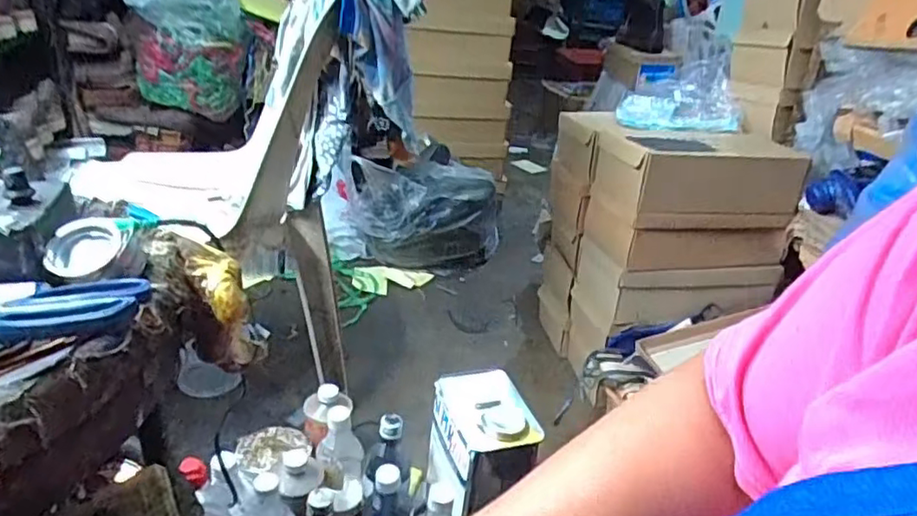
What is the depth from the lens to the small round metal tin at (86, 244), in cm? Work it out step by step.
Edges: (44, 254), (127, 242)
Physical span across the line of sight ≈ 5.7 cm
Span in pixels = √((127 - 44)² + (254 - 242)²) = 84 px
Focal length ≈ 640 px
Depth = focal length × physical span / span in pixels = 640 × 5.7 / 84 = 43.4 cm
